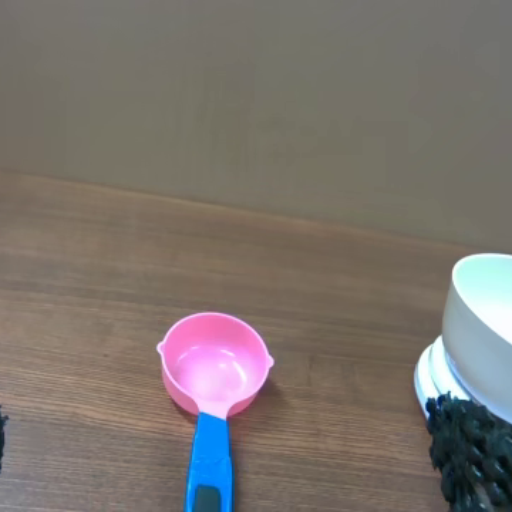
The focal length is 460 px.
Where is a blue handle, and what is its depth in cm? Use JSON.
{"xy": [208, 489], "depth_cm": 24.6}
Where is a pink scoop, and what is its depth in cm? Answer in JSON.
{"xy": [218, 361], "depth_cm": 34.4}
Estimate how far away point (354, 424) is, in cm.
32.7
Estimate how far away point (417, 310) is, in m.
0.474
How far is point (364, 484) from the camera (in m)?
0.285
